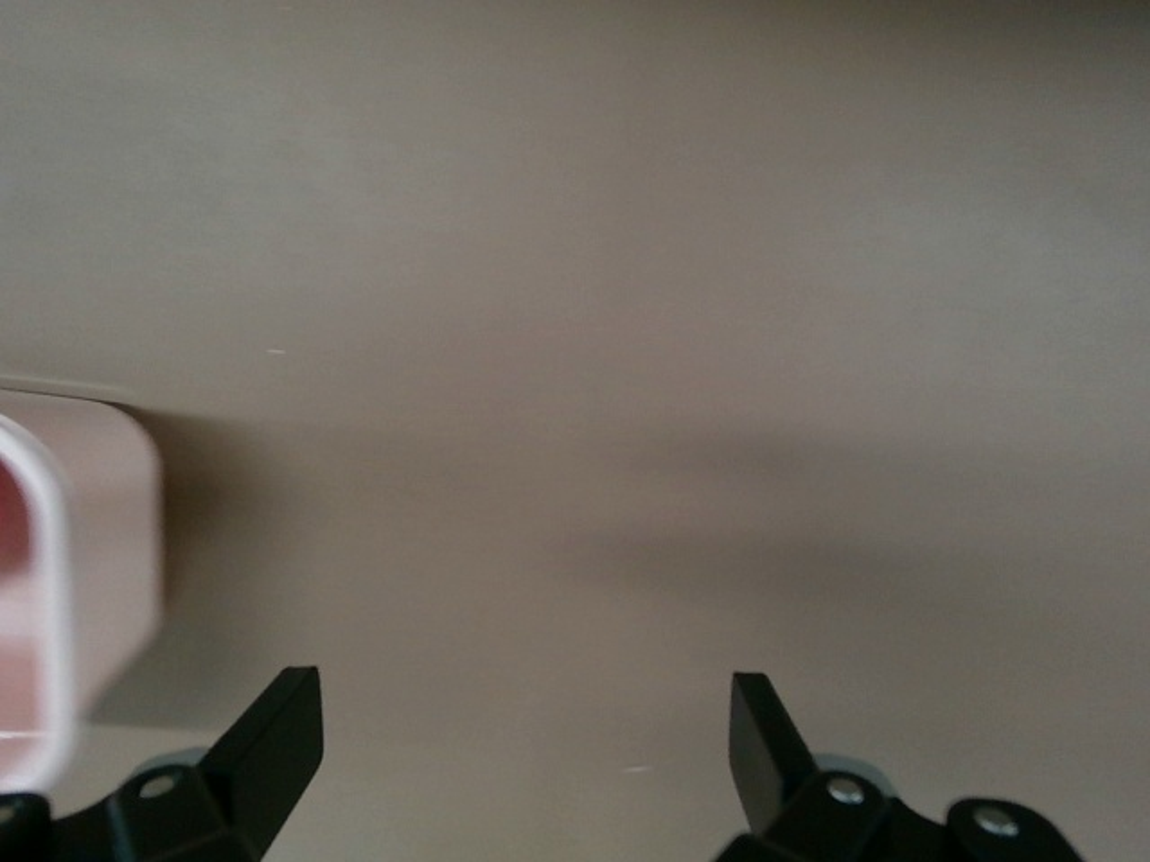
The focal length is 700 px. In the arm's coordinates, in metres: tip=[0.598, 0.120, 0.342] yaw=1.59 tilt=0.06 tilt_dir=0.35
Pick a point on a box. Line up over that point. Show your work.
Box: at (72, 575)
Going straight down, the gripper lands at: (549, 432)
Offset right in the picture: about -0.253 m
Offset up in the picture: about -0.047 m
Picture right, in the arm's axes = (cos(yaw), sin(yaw)) = (cos(1.59), sin(1.59)) = (-0.019, 1.000)
Picture up, in the arm's axes = (-sin(yaw), cos(yaw)) = (-1.000, -0.019)
Move = offset right * picture right + offset up * picture up = -0.253 * (-0.019, 1.000) + (-0.047) * (-1.000, -0.019) = (0.052, -0.252) m
Target = tip + move = (0.598, 0.120) + (0.052, -0.252) = (0.650, -0.132) m
Distance to move = sqrt(0.052^2 + (-0.252)^2) = 0.257 m
Lined up before moving (within 0.02 m)? 0.257 >= 0.02, so no
